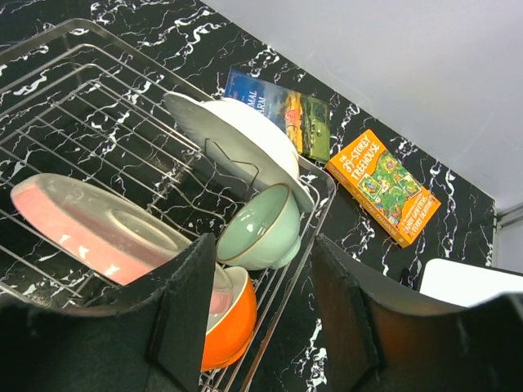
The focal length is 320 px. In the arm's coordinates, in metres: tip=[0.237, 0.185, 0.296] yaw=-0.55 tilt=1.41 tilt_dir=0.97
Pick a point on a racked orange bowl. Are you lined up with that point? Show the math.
Racked orange bowl: at (233, 327)
Going straight down, the gripper lands at: (193, 331)
Gap right in the picture ≈ 0.018 m
Gap up in the picture ≈ -0.016 m
Picture right, in the arm's axes = (cos(yaw), sin(yaw)) = (cos(-0.55), sin(-0.55)) = (0.853, -0.523)
Picture up, in the arm's axes = (-sin(yaw), cos(yaw)) = (0.523, 0.853)
Move = gap right · picture right + gap up · picture up = 0.018 · (0.853, -0.523) + (-0.016) · (0.523, 0.853) = (0.007, -0.023) m
New position = tip + move = (0.237, 0.185) + (0.007, -0.023) = (0.244, 0.162) m
Length of the move = √(0.007² + (-0.023)²) = 0.024 m
Lined up (within 0.02 m)? 0.024 ≥ 0.02, so no
